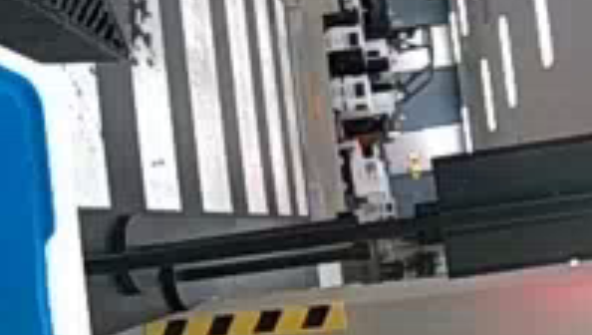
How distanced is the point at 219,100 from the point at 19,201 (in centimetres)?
357.0

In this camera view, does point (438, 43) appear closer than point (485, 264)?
No

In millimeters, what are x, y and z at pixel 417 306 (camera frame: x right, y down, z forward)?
(456, 521, 2377)

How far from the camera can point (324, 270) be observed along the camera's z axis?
24.046 feet

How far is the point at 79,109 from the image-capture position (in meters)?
2.333

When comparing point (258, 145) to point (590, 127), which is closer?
point (258, 145)

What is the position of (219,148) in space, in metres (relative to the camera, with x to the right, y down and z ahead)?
(-0.437, -0.109, 3.899)

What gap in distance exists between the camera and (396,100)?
868.1 centimetres

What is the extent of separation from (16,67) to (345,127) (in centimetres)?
830.7

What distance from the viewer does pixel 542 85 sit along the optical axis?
7.091 meters

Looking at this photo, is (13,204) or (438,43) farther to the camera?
(438,43)

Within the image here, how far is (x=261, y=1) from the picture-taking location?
18.633 feet

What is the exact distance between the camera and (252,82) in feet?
16.460

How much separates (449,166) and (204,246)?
27.62 inches

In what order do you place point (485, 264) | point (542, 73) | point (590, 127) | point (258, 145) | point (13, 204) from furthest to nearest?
point (542, 73)
point (590, 127)
point (258, 145)
point (485, 264)
point (13, 204)

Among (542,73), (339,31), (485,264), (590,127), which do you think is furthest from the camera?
(339,31)

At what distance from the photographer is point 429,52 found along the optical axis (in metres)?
8.839

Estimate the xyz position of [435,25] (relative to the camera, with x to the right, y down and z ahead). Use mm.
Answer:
(1863, -1883, 8640)

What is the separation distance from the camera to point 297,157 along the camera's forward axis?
6540 millimetres

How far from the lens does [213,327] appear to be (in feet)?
8.221

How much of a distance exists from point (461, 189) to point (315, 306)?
37.82 inches

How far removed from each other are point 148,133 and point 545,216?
1830mm

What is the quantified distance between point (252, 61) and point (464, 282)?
2.945 meters
